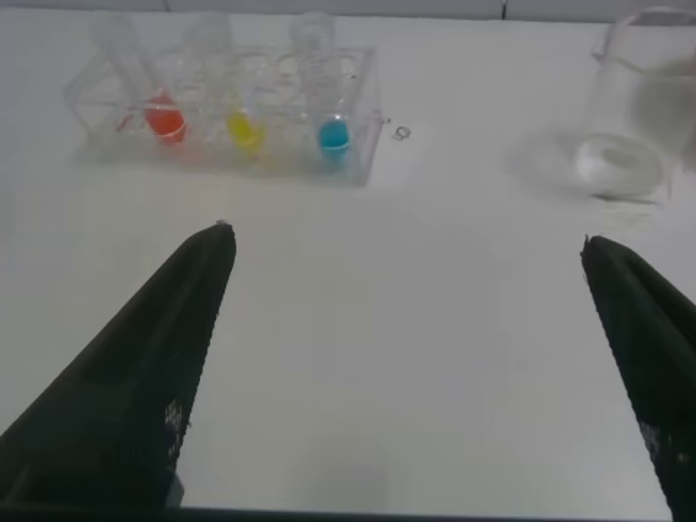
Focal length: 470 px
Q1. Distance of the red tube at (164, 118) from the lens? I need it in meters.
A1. It's roughly 0.405 meters from the lens.

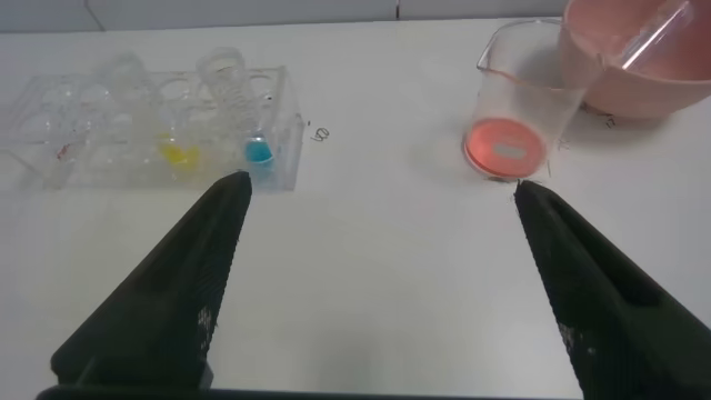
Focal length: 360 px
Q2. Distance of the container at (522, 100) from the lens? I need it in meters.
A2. It's roughly 0.262 meters from the lens.

